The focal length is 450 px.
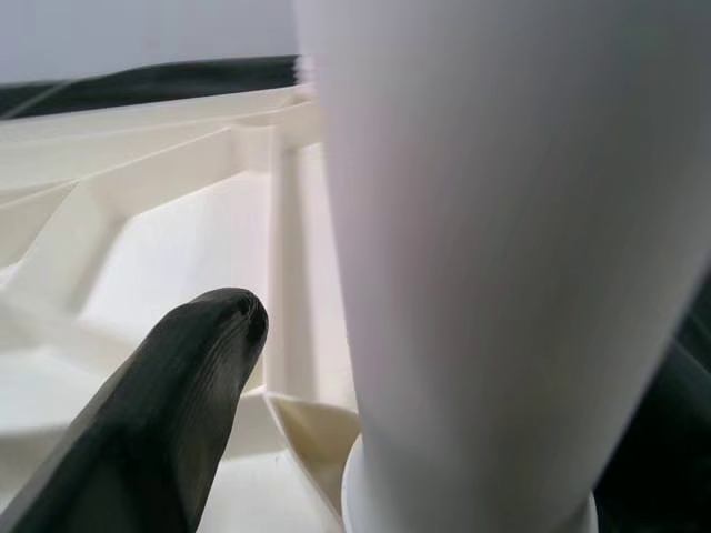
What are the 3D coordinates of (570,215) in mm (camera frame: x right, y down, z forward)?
(19, -4, 40)

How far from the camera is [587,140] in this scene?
1.38 inches

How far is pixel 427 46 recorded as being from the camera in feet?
0.12

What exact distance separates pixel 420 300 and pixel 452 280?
0.01 metres

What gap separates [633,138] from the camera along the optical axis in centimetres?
3.4

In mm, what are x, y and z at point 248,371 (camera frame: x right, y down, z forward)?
(-21, 21, 87)

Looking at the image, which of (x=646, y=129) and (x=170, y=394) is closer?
(x=646, y=129)

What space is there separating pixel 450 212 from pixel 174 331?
52mm

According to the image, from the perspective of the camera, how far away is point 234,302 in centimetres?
8.8

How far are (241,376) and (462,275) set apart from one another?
0.05m

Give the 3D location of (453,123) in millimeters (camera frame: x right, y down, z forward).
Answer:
(8, -11, 37)

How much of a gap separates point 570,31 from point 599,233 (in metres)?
0.02

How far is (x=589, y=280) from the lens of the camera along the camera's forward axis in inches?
1.77

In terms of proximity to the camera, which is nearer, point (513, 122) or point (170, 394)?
point (513, 122)

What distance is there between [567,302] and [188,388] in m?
0.05

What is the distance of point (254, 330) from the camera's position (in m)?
0.09

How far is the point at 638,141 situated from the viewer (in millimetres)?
34

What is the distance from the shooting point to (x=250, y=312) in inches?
3.50

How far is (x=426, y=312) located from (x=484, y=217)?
0.099ft

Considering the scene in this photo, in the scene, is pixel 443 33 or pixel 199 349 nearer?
pixel 443 33

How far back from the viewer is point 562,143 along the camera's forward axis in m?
0.04
